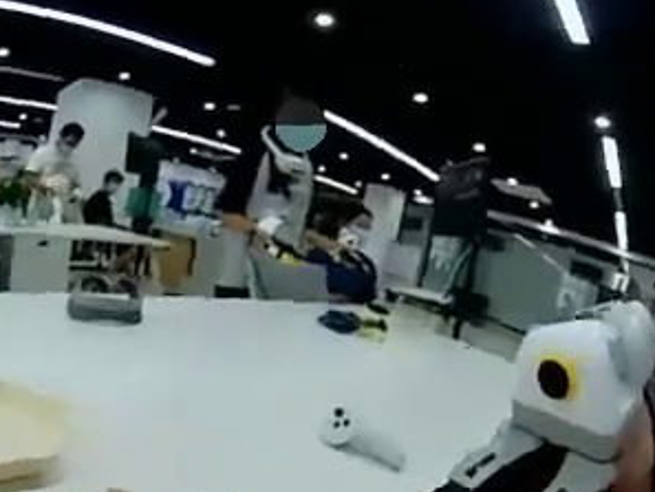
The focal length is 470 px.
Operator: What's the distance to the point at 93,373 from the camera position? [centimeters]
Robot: 62.3 cm
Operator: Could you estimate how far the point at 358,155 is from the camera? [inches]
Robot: 238.6 in
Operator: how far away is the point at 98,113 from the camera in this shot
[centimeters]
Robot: 510.2 cm
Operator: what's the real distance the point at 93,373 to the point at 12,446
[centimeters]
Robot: 26.6 cm
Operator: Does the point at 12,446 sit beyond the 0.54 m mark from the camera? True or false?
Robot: false
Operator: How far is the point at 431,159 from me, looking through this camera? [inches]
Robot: 228.7 in
